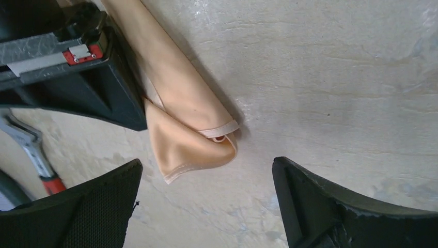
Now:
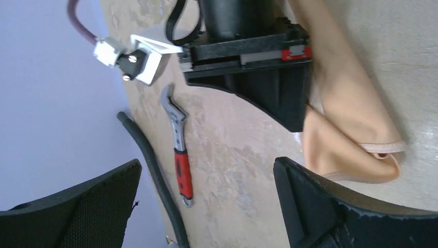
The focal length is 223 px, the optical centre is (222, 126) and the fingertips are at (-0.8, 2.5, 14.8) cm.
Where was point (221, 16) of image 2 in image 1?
out of view
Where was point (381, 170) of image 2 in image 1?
[222, 152]
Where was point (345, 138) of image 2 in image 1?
[185, 128]
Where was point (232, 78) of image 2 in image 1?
[25, 91]
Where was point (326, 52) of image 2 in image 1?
[141, 40]
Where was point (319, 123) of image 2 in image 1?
[159, 117]
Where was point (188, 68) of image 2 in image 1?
out of view
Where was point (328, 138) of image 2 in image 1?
[171, 131]
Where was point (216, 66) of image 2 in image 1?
out of view
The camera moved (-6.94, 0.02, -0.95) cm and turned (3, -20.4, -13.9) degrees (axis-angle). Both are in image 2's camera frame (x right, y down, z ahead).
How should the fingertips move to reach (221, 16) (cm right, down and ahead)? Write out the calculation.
Same point in image 1: out of view, so can't triangulate
Estimated depth ≈ 15.5 cm
Right of the camera = (x - centre x) · depth / focal length = (221 - 222) · 15.5 / 223 = -0.1 cm
Down from the camera = (y - centre y) · depth / focal length = (16 - 126) · 15.5 / 223 = -7.6 cm
Offset = (right, down, depth) - fingertips = (-0.1, -7.6, 15.5) - (-0.8, 2.5, 14.8) = (0.7, -10.1, 0.7) cm
Between the fingers? no
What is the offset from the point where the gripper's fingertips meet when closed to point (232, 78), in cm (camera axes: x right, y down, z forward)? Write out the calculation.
Same point in image 1: (25, 91)
Lens distortion: small
With the camera's turn undone = (25, 91) rotated by (-3, 20.4, 13.9) degrees = (146, 80)
Shift in x = 146 - 232 = -86 px
Pixels from centre = 146 - 222 = -76 px
Depth = (focal length · move right - pixels from centre · move ahead) / shift = (223 · (-6.94) - (-76) · (-0.95)) / (-86) = (-1547.62 - 72.2) / (-86) = -1619.82 / (-86) = 18.8 cm
Right of the camera = (x - centre x) · depth / focal length = (232 - 222) · 18.8 / 223 = 0.8 cm
Down from the camera = (y - centre y) · depth / focal length = (78 - 126) · 18.8 / 223 = -4.0 cm
Offset = (right, down, depth) - fingertips = (0.8, -4.0, 18.8) - (-0.8, 2.5, 14.8) = (1.6, -6.5, 4.0) cm
Between the fingers? no
